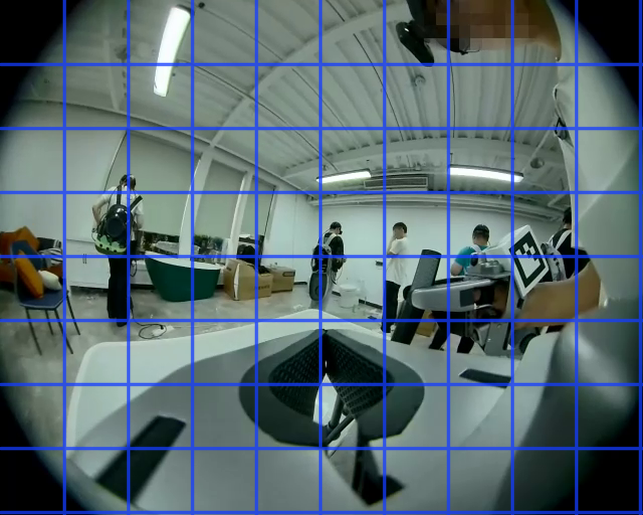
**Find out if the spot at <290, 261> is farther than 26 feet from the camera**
no

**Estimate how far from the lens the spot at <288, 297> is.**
10.1 feet

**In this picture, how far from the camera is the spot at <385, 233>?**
11.1 feet

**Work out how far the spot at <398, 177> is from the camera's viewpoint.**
8.1 feet

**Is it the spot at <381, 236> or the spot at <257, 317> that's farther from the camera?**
the spot at <381, 236>

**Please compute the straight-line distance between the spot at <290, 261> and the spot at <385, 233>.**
8.3 feet

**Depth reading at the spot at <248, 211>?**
10.1 feet

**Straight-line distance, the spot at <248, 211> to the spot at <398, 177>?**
10.3 feet

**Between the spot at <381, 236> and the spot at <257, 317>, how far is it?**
10.0 feet

